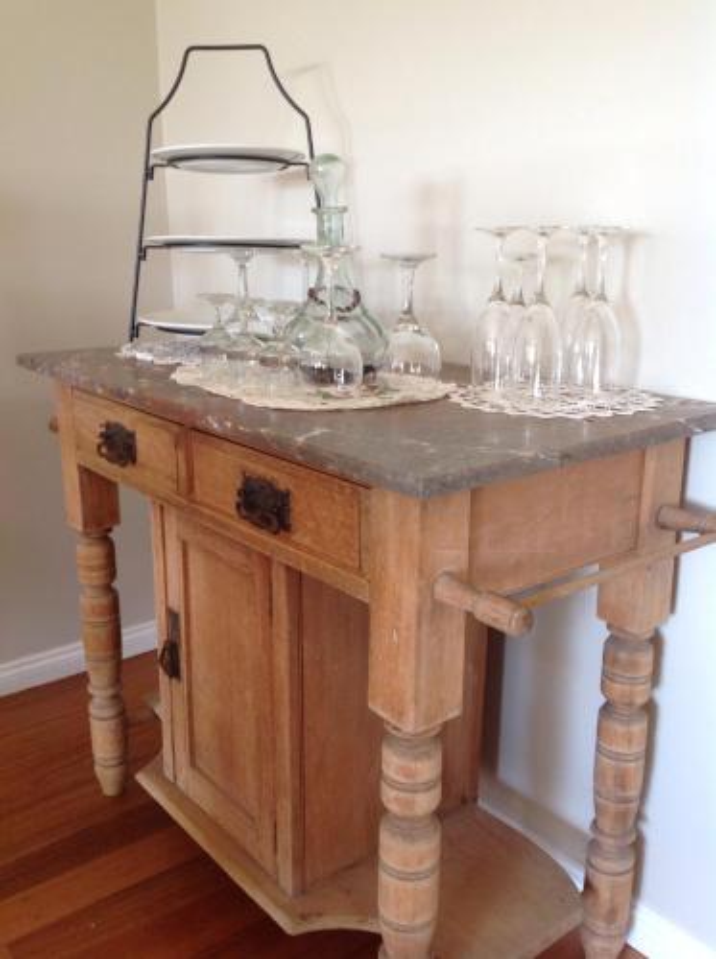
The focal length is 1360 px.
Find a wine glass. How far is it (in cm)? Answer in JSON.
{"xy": [538, 334], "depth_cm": 177.0}
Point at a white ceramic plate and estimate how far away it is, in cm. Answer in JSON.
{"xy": [221, 242], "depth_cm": 200.3}
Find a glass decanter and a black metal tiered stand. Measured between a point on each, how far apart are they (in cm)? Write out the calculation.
Glass decanter: pixel (342, 277), depth ≈ 184.4 cm
Black metal tiered stand: pixel (202, 156), depth ≈ 201.8 cm
Offset in the image plane ≈ 29.4 cm
Depth offset = 201.8 - 184.4 = 17.4 cm
Total distance = sqrt(offset in the image plane^2 + depth offset^2) = sqrt(29.4^2 + 17.4^2) = 34.2 cm
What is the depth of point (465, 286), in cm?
199.1
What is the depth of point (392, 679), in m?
1.498
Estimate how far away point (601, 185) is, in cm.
178.2
